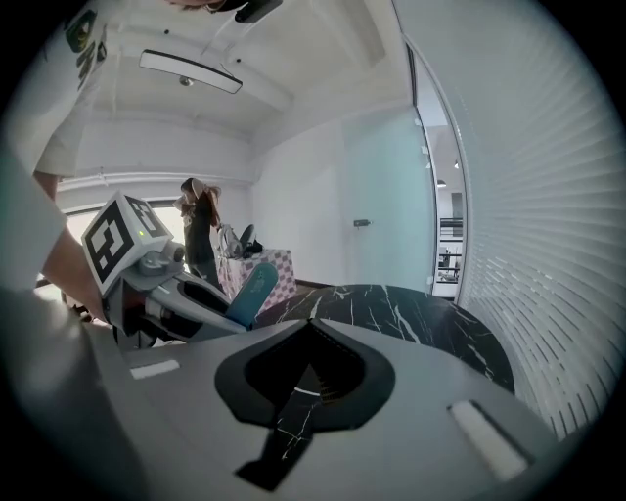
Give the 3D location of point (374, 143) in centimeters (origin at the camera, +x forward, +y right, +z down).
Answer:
(147.2, 73.5, -125.9)

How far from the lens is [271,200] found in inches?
102.51

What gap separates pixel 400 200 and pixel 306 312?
5.139 feet

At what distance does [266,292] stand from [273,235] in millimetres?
2680

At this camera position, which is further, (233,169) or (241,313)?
(233,169)

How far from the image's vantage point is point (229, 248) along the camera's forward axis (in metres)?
1.576

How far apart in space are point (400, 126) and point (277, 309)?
214.6cm

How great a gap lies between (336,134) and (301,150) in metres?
0.624

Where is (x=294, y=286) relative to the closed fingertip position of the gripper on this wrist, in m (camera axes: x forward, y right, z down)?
(1.790, -0.234, 0.456)

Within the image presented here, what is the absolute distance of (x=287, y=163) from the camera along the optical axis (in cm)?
227.2

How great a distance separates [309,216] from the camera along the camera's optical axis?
217.9 centimetres

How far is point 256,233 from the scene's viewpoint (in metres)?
3.001

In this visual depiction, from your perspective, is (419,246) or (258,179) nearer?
(419,246)

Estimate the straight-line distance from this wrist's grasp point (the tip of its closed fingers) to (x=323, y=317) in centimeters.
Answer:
44.6

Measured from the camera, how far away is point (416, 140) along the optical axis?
1.214 metres

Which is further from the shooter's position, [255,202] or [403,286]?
[255,202]

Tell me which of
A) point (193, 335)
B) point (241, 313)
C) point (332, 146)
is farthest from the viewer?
point (332, 146)

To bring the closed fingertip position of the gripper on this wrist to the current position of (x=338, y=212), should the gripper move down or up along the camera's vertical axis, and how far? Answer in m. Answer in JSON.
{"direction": "up", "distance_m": 0.519}

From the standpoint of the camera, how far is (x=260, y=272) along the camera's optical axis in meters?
0.147

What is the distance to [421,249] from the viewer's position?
4.665 ft

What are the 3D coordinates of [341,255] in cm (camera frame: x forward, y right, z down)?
(198.5, 39.5, 11.0)

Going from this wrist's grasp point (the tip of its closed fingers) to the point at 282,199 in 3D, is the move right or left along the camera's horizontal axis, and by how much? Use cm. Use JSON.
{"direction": "left", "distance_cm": 52.9}

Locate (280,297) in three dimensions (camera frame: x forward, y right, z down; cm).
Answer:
(173.2, -40.5, 61.9)

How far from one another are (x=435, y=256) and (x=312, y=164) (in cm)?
201.1

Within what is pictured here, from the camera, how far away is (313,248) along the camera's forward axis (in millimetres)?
2232

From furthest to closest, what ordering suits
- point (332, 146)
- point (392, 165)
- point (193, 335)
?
point (332, 146) > point (392, 165) > point (193, 335)

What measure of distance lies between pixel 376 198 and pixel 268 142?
2354mm
